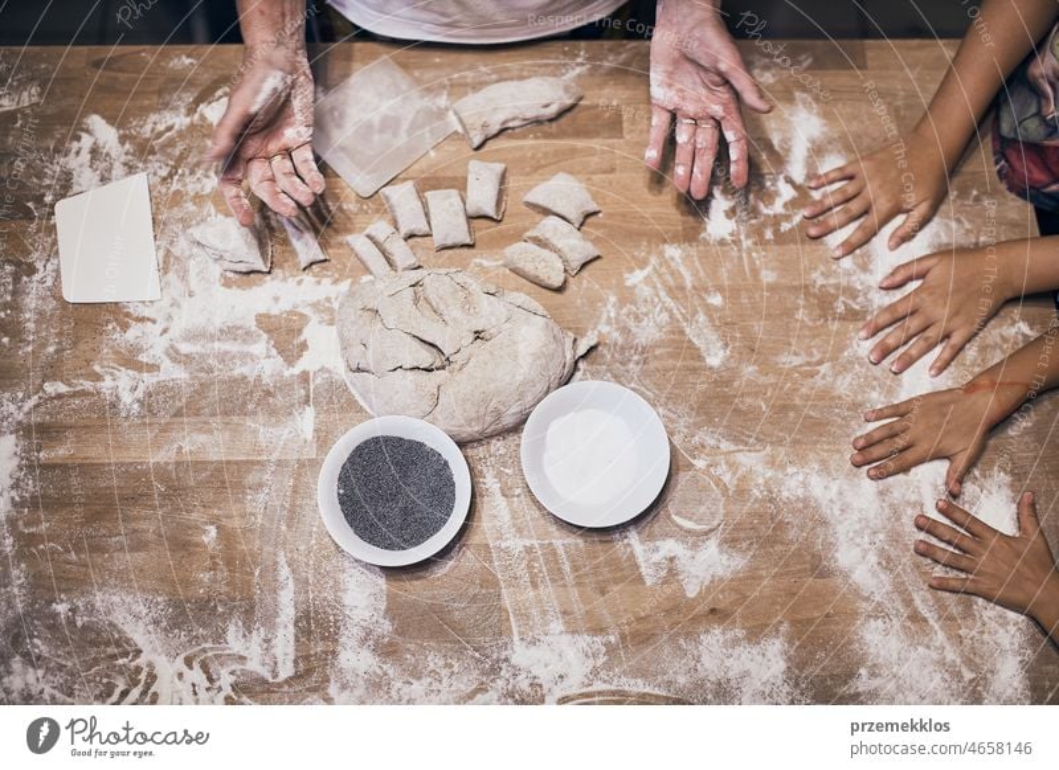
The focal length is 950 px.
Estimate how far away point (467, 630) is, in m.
0.885
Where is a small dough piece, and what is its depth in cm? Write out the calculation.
Position in the image: (514, 106)
Endpoints: (457, 121), (580, 89)
Size in pixels = √((580 − 457)² + (121 − 89)²) = 127 px
Physical size ≈ 13.0 cm
Distance = focal length × physical size / size in pixels = 950 × 13.0 / 127 = 97.2 cm
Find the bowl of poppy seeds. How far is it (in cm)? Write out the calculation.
Position in the image: (393, 491)
Endpoints: (323, 520), (466, 461)
Size in pixels = √((466 − 323)² + (520 − 461)²) = 155 px
Physical size ≈ 14.2 cm
Distance = focal length × physical size / size in pixels = 950 × 14.2 / 155 = 87.0 cm
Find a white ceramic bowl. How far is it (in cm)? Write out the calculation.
Position in the image: (401, 431)
Endpoints: (327, 531), (457, 446)
Size in pixels = √((457 − 327)² + (531 − 446)²) = 155 px
Physical size ≈ 14.2 cm
Distance = focal length × physical size / size in pixels = 950 × 14.2 / 155 = 87.0 cm
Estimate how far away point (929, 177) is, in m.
0.967
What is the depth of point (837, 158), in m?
0.985
